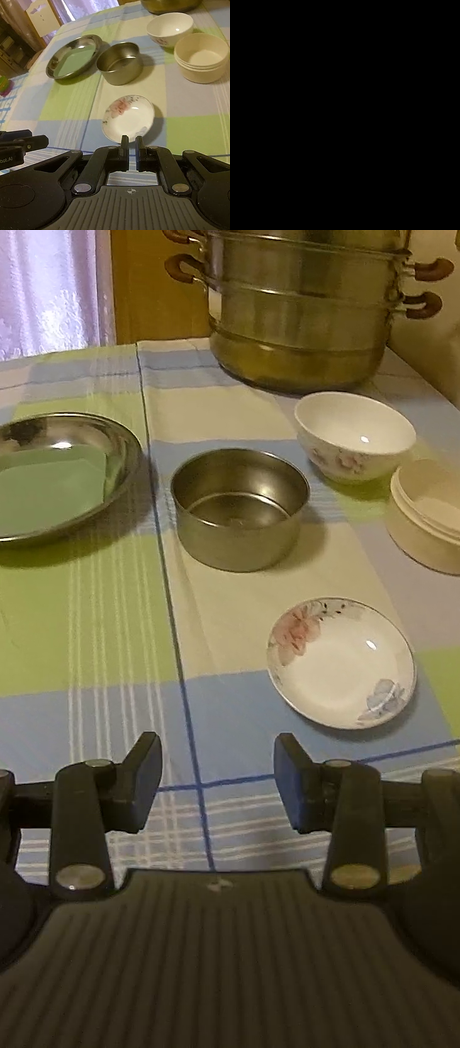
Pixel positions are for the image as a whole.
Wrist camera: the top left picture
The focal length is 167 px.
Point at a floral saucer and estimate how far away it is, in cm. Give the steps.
Position in the image: (128, 118)
Edge pixels: (101, 121), (154, 115)
Span in pixels = sqrt((154 - 101)**2 + (121 - 115)**2) = 53 px
Real span ~ 10.4 cm
Depth = focal length * real span / span in pixels = 167 * 10.4 / 53 = 32.8 cm
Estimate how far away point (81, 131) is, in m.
0.35
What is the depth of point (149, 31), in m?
0.40
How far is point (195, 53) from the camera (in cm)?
37.7
